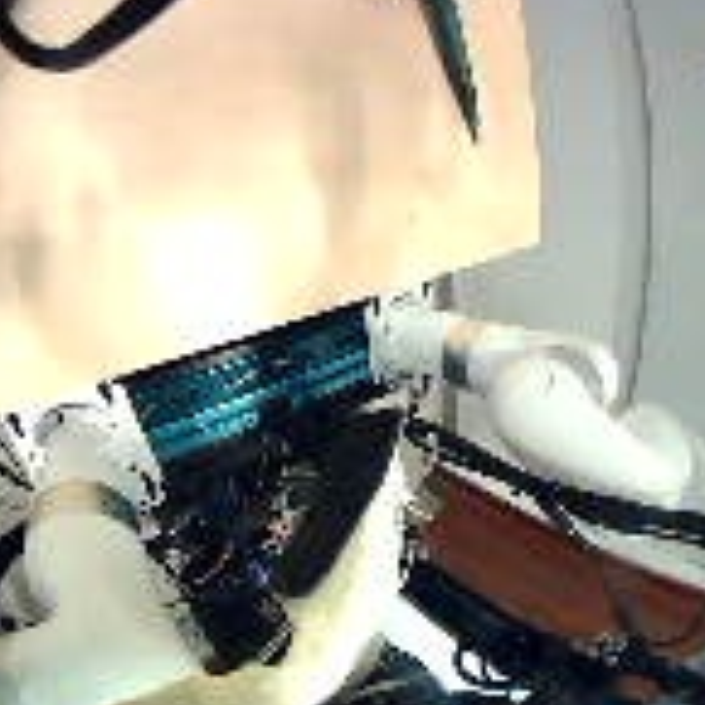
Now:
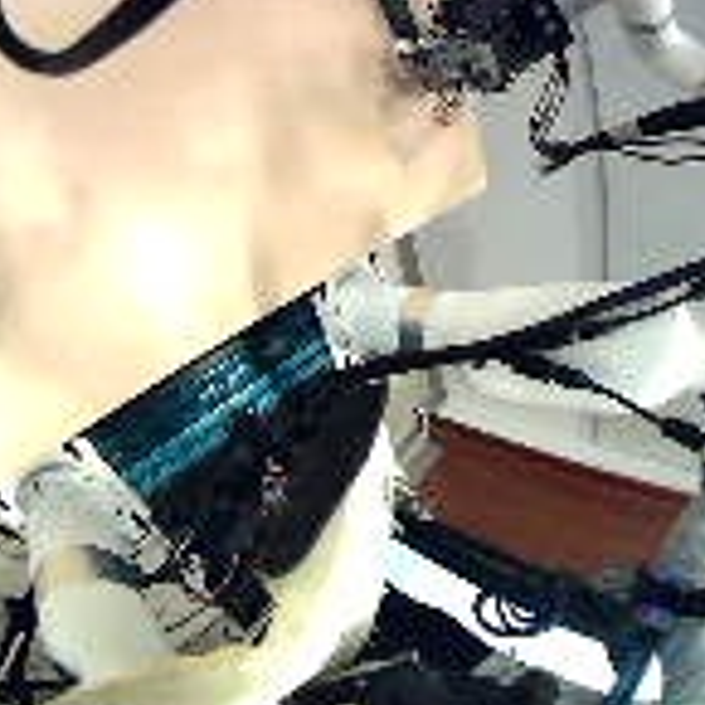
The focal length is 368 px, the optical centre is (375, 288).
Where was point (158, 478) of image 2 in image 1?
[181, 446]
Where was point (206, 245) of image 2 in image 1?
[278, 234]
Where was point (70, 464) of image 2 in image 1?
[99, 406]
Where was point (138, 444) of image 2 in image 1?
[170, 406]
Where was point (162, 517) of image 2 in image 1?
[171, 489]
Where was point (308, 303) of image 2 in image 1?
[356, 314]
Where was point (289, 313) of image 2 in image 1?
[336, 319]
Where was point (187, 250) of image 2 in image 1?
[260, 234]
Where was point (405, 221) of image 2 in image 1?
[458, 257]
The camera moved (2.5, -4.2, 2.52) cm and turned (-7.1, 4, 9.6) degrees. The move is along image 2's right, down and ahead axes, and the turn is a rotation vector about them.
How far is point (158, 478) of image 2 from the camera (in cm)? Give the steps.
In image 1: (181, 446)
Lens distortion: too large to triangulate
Estimated depth: about 37.4 cm
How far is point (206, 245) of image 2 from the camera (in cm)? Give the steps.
In image 1: (278, 234)
Lens distortion: too large to triangulate
Estimated depth: about 35.1 cm
